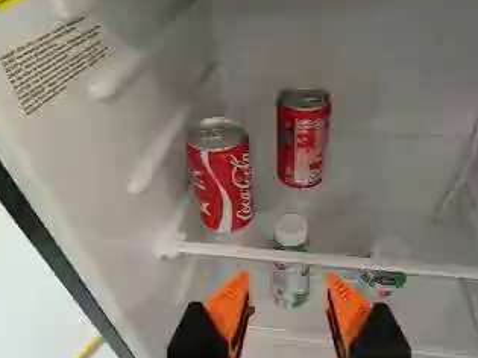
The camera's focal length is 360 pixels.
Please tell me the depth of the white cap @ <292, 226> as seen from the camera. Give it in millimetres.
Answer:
Roughly 423 mm
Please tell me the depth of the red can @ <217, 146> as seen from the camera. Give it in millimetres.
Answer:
Roughly 317 mm
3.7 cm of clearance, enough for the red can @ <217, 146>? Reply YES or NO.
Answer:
NO
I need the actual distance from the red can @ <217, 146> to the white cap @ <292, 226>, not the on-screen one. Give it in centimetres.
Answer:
Roughly 14.3 cm
